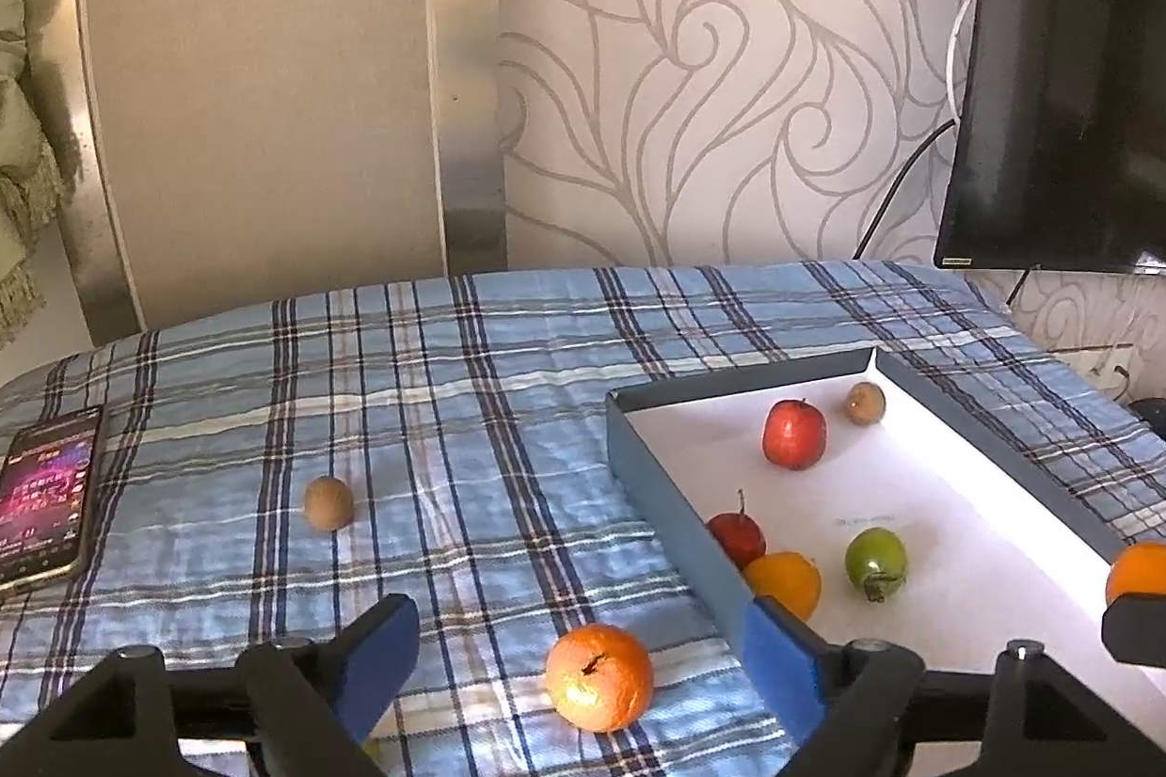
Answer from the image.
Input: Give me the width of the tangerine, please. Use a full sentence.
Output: To grasp the tangerine, the gripper must open about 3.7 centimeters.
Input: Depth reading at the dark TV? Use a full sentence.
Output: The camera is separated from the dark TV by 55.3 centimeters.
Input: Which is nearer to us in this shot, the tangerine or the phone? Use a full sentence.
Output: Out of the tangerine and the phone, closest to the camera is the tangerine.
